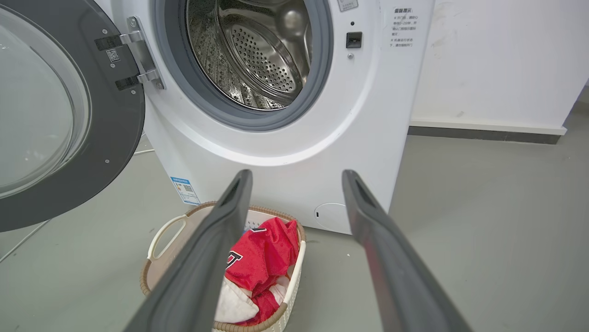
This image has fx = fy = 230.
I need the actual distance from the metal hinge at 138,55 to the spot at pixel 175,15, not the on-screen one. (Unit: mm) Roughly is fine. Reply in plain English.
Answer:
About 108 millimeters.
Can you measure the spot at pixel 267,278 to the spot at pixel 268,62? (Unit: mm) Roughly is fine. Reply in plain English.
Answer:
It comes to 662 millimeters.
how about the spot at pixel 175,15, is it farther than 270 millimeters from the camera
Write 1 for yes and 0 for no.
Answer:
1
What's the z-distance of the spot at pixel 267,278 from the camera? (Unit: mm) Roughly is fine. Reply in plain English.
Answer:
438 millimeters.
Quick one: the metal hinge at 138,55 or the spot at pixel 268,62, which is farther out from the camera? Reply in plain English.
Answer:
That's the spot at pixel 268,62.
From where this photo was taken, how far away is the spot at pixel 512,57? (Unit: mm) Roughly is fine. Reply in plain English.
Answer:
Its depth is about 721 millimeters.
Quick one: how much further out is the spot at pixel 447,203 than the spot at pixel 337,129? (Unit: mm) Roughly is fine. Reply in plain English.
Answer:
Estimated 249 millimeters.
